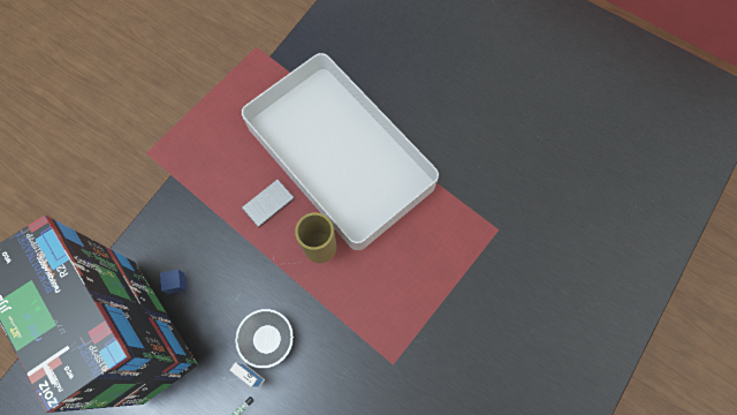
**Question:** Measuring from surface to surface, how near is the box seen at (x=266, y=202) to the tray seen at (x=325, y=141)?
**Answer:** 1.7 cm.

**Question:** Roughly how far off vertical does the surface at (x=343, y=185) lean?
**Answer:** 90 degrees.

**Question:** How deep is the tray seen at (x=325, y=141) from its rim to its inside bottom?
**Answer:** 4.3 cm.

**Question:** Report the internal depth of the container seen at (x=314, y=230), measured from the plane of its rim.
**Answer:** 8.6 cm.

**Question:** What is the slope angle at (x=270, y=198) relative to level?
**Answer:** 0 degrees.

